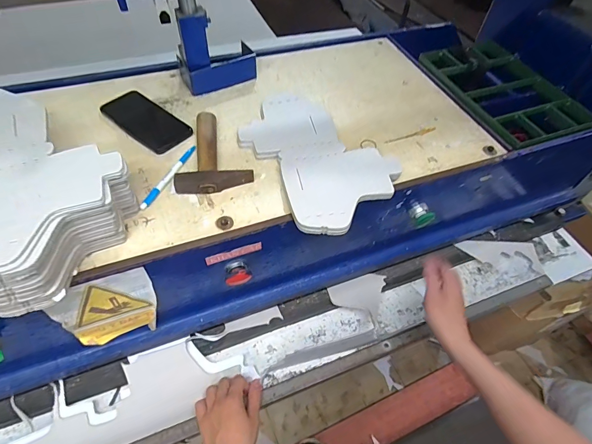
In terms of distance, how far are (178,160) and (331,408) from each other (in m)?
1.310

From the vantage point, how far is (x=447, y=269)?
0.582m

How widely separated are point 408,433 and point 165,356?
110.1 cm

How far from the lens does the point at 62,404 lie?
563 millimetres

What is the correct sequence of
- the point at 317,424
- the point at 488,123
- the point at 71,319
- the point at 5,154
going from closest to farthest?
the point at 5,154
the point at 71,319
the point at 488,123
the point at 317,424

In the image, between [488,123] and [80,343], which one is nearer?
[80,343]

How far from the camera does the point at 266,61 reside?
71.5 cm

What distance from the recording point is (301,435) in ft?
4.619

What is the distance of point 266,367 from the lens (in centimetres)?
63.7

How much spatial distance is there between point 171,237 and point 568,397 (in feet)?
5.454

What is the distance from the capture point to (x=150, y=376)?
0.596 meters

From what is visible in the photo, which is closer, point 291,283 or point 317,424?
point 291,283

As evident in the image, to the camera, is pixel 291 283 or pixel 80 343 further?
pixel 291 283

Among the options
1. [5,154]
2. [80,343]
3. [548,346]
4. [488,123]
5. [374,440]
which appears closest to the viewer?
[5,154]

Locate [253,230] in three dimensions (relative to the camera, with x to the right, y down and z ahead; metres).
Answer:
(-0.059, 0.011, 0.484)

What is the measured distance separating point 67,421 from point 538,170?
107.6cm

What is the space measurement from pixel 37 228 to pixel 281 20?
1.912m

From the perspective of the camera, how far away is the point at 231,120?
24.07 inches

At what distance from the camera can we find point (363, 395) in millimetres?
1504

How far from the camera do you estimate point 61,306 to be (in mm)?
458

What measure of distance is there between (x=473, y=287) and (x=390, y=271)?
0.600 ft

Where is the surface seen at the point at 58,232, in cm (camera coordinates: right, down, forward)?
(-25.7, 1.2, 38.4)

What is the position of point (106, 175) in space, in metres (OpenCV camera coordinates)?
(-0.225, -0.056, 0.421)
